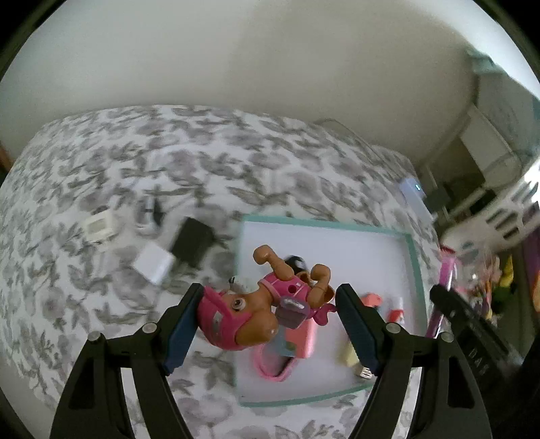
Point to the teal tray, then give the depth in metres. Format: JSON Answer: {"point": [416, 270], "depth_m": 0.283}
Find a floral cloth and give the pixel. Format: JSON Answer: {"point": [101, 162]}
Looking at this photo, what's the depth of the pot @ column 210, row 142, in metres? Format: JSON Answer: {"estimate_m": null}
